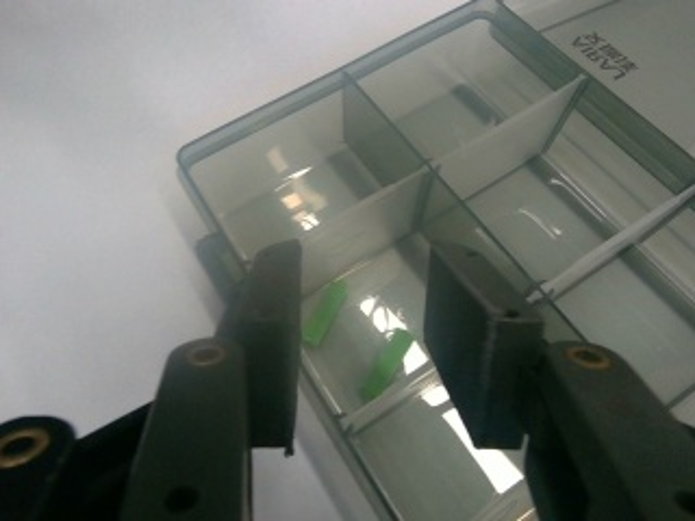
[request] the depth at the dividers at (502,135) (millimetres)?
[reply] roughly 154 millimetres
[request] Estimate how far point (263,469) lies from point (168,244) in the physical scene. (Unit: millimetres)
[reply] roughly 91 millimetres
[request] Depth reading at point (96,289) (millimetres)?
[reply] roughly 172 millimetres
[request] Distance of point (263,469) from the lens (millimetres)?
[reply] roughly 147 millimetres
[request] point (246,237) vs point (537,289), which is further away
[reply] point (246,237)
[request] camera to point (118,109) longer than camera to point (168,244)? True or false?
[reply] true
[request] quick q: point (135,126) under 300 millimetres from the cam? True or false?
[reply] true
